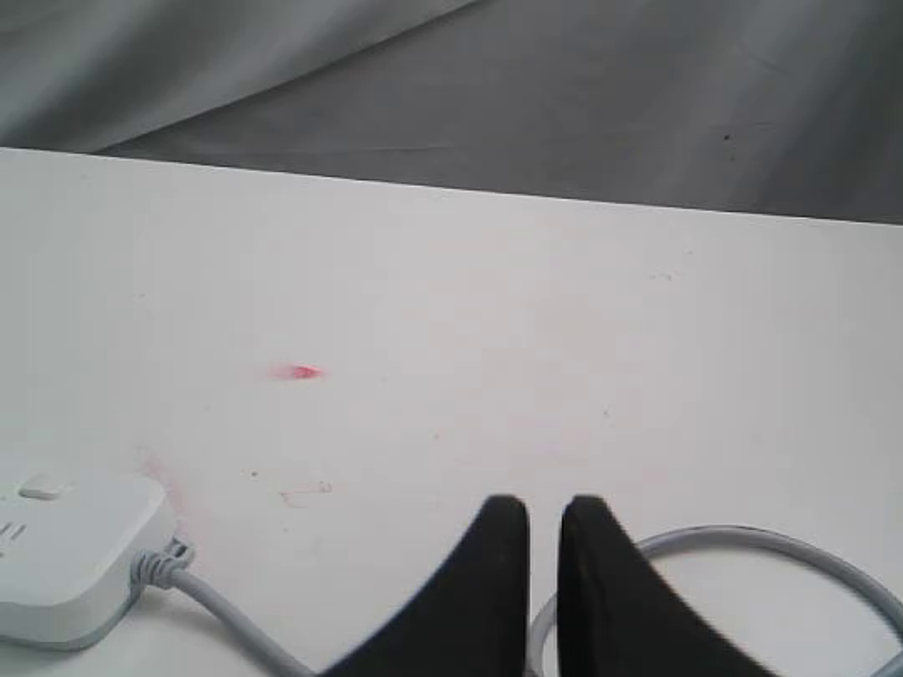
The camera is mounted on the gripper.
[INFO] the switch @ column 45, row 485 lateral position vs fingertips: 7.8 inches left
[INFO] end effector to the switch @ column 45, row 485 axial: 8.0 inches
